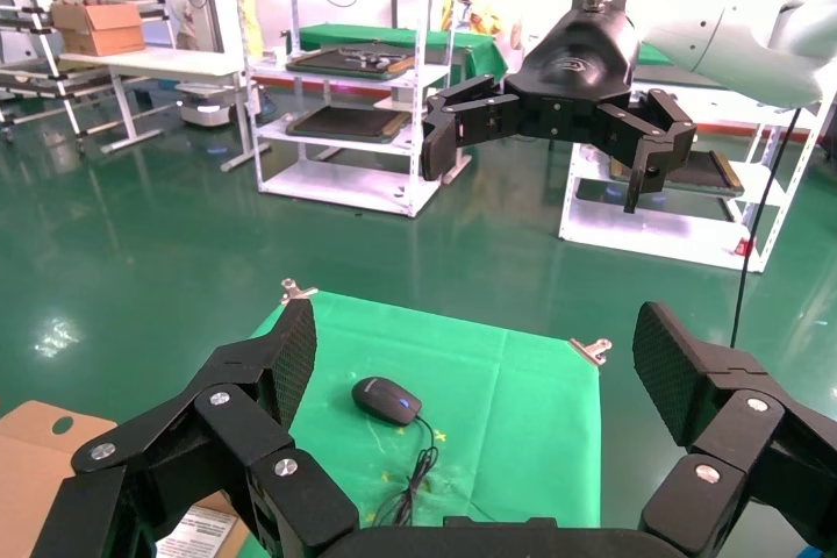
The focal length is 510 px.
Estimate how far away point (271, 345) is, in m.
0.129
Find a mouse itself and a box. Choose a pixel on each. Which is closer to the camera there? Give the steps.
Mouse itself: at (383, 398), depth: about 72.9 cm
Box: at (13, 453), depth: about 64.2 cm
Comparison: 64.2 < 72.9
Closer: box
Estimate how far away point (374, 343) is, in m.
0.863
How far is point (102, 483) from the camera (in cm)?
8.4
